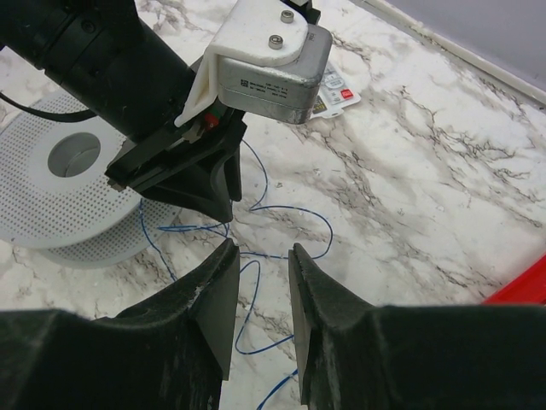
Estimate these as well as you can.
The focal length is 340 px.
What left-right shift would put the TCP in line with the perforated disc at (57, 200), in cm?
left by 20 cm
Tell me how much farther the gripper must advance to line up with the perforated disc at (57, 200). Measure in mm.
123 mm
